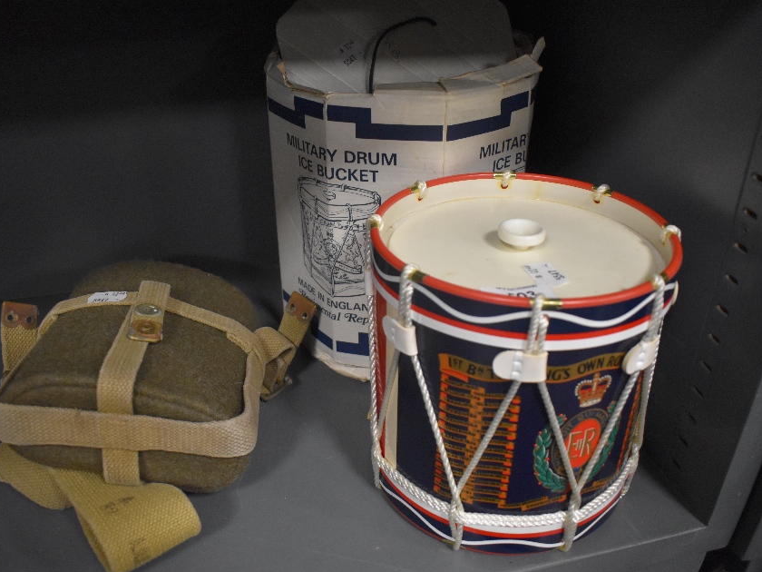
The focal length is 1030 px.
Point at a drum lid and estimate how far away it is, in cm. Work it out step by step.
Position in the image: (514, 269)
Edge pixels: (384, 225), (664, 255)
Span in pixels = sqrt((664 - 384)^2 + (255 - 225)^2) = 282 px
Real span ≈ 20.2 cm
Distance from the camera = focal length * real span / span in pixels = 1030 * 20.2 / 282 = 73.8 cm
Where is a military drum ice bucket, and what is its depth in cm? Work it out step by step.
Position in the image: (513, 352)
Edge pixels: (486, 551), (535, 175)
Span in pixels = sqrt((535 - 486)^2 + (551 - 175)^2) = 379 px
Real span ≈ 26.2 cm
Distance from the camera = focal length * real span / span in pixels = 1030 * 26.2 / 379 = 71.2 cm
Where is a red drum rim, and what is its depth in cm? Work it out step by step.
Position in the image: (523, 300)
Edge pixels: (371, 235), (681, 260)
Span in pixels = sqrt((681 - 371)^2 + (260 - 235)^2) = 311 px
Real span ≈ 19.8 cm
Distance from the camera = focal length * real span / span in pixels = 1030 * 19.8 / 311 = 65.6 cm
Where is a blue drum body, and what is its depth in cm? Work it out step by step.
Position in the image: (524, 422)
Edge pixels: (451, 539), (590, 185)
Span in pixels = sqrt((590 - 451)^2 + (539 - 185)^2) = 380 px
Real span ≈ 25.7 cm
Distance from the camera = focal length * real span / span in pixels = 1030 * 25.7 / 380 = 69.7 cm
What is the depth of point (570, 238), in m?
0.746
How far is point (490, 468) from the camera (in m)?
0.715
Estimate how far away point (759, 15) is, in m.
0.662
